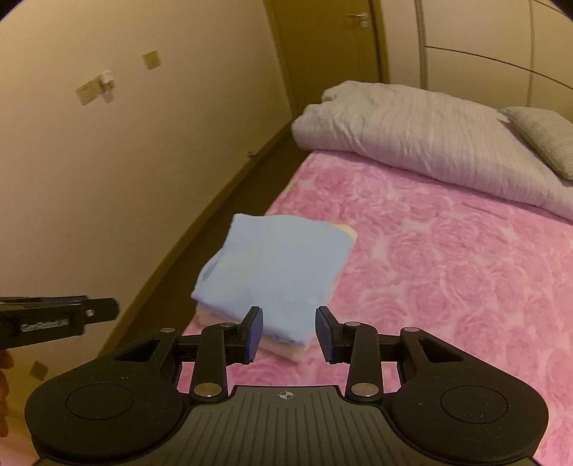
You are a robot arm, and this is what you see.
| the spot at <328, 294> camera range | 477 mm |
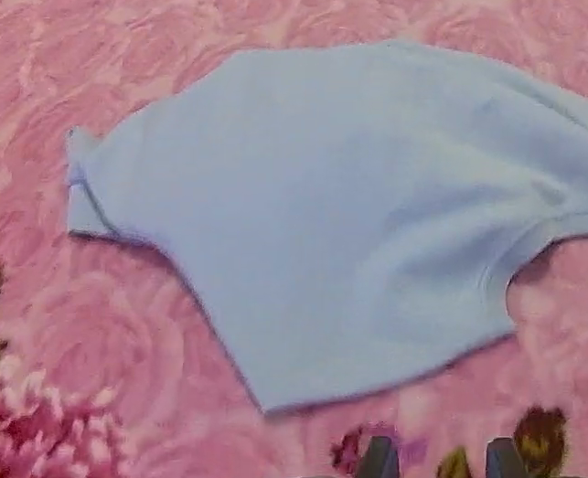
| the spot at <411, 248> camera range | 518 mm |
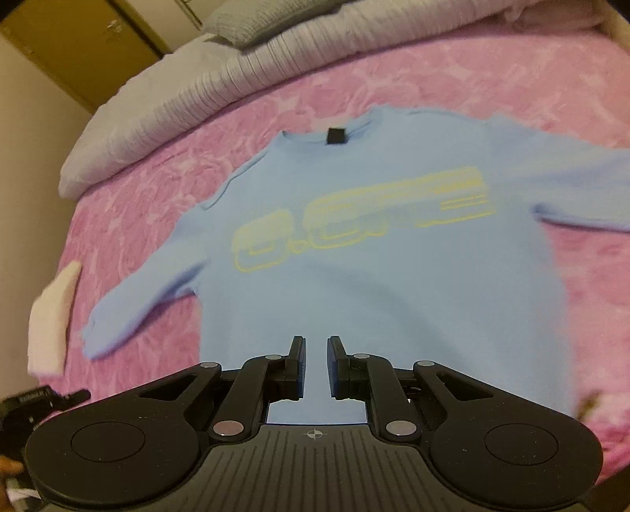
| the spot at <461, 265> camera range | 286 mm |
